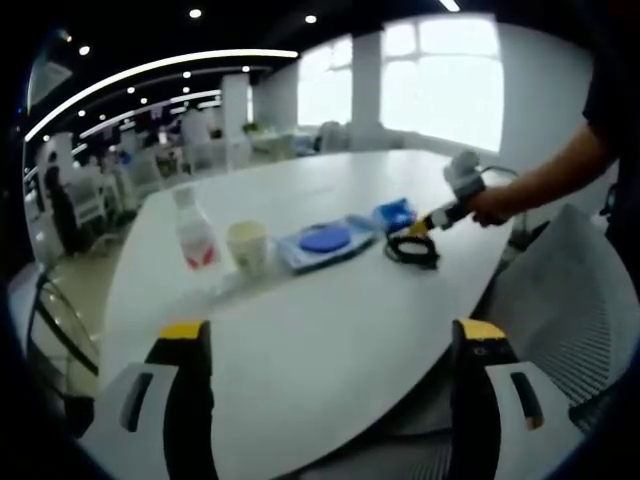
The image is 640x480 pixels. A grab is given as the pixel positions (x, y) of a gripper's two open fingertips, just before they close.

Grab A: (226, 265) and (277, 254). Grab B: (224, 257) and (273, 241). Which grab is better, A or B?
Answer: B

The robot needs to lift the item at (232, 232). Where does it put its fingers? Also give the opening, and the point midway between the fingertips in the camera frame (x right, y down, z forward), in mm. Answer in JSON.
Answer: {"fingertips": [[224, 253], [273, 241]], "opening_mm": 87, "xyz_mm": [-131, 21, 334]}

